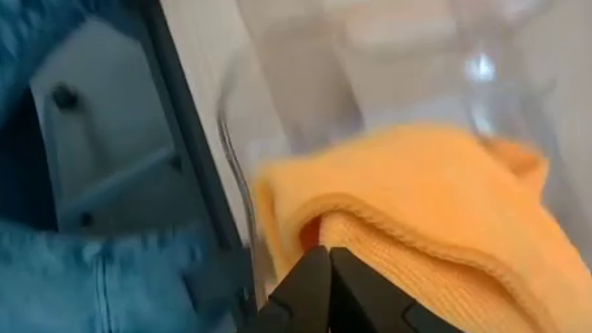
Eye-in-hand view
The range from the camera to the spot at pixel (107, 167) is 92.7 centimeters.
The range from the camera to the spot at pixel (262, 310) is 6.9 centimeters.
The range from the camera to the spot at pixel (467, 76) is 23.4 centimeters.
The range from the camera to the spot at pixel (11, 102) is 56.7 centimeters.
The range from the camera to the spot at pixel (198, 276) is 23.6 centimeters.
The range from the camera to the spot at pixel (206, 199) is 24.4 centimeters.
